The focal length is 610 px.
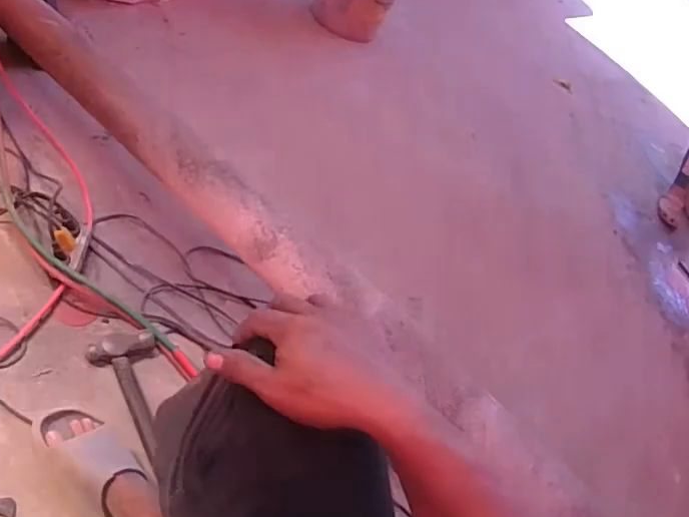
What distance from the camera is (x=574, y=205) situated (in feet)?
6.358

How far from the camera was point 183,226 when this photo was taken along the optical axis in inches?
48.43

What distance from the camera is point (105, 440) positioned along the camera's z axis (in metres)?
0.750

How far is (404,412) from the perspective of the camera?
0.401 meters

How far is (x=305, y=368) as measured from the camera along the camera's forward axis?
16.60 inches

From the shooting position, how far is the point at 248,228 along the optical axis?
0.964 m
